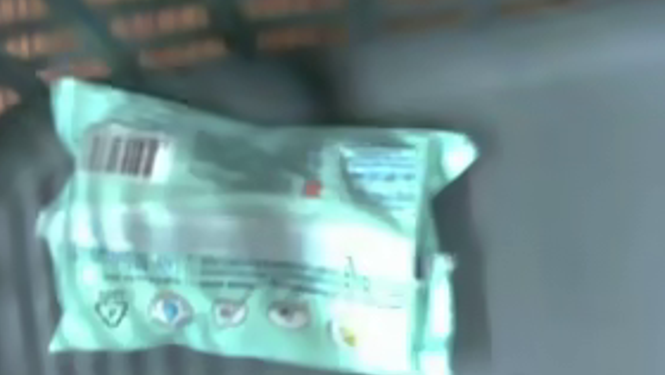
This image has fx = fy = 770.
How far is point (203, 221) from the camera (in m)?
0.223
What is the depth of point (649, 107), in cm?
25.2
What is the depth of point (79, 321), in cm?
23.3
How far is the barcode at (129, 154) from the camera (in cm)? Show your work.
Real size ≈ 2.3 cm
Endpoints: (90, 149), (163, 159)
Apparent size = √((163 − 90)² + (159 − 149)²) = 74 px
Depth = focal length × real size / apparent size = 770 × 2.3 / 74 = 23.9 cm
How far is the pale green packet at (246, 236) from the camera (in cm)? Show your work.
Real size ≈ 12.6 cm
Endpoints: (41, 213), (452, 260)
Apparent size = √((452 − 41)² + (260 − 213)²) = 414 px
Depth = focal length × real size / apparent size = 770 × 12.6 / 414 = 23.4 cm
